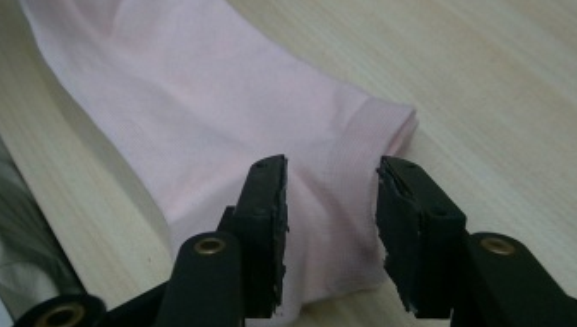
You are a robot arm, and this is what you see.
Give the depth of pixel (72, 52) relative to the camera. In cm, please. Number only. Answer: 16.9
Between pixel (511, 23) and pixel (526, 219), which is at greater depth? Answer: pixel (511, 23)
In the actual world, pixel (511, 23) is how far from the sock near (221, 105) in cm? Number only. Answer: 13.2
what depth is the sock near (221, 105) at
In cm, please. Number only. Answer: 15.3
